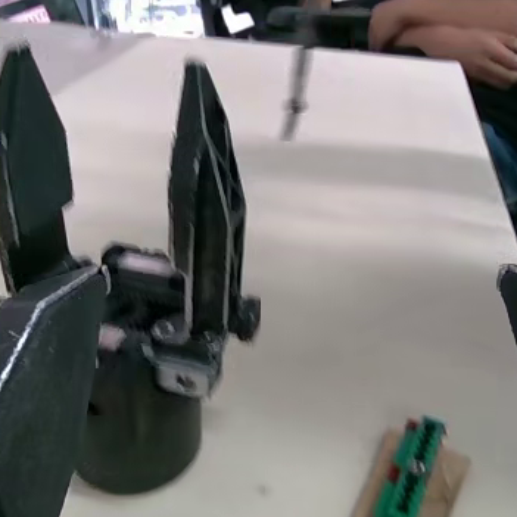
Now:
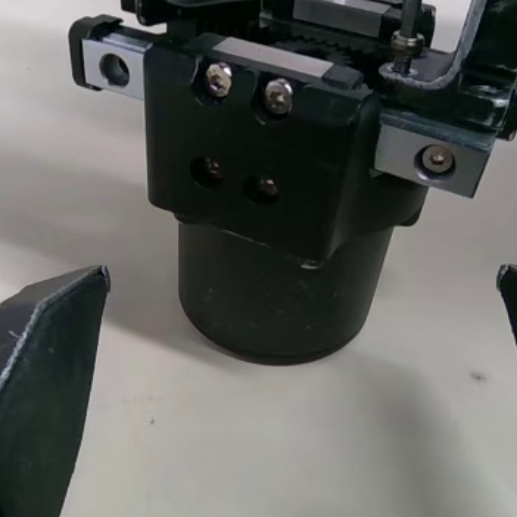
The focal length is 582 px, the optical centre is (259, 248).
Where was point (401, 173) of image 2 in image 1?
[169, 393]
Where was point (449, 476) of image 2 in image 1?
out of view
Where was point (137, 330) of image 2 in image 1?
hidden
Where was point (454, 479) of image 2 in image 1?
out of view
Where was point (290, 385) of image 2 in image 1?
[143, 507]
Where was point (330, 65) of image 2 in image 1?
[124, 341]
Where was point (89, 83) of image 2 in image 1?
hidden
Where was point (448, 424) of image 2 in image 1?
out of view
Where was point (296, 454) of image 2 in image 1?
out of view
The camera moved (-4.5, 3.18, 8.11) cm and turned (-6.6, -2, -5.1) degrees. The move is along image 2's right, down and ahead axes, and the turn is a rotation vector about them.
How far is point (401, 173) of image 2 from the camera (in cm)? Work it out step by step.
Match in image 1: (169, 393)
Lens distortion: small
Without the rotation = (169, 393) rotated by (6.6, 2, 5.1) degrees = (182, 316)
Disparity in x = 182 − 401 = -219 px
Pixels from centre = 182 − 259 = -77 px
Depth = (focal length × move right − pixels from centre × move ahead) / disparity = (582 × (-4.5) − (-77) × 8.11) / (-219) = (-2619 − (-624.47)) / (-219) = -1994.53 / (-219) = 9.1 cm
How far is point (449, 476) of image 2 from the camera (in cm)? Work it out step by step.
Match in image 1: out of view, so can't triangulate
Depth ≈ 10.9 cm
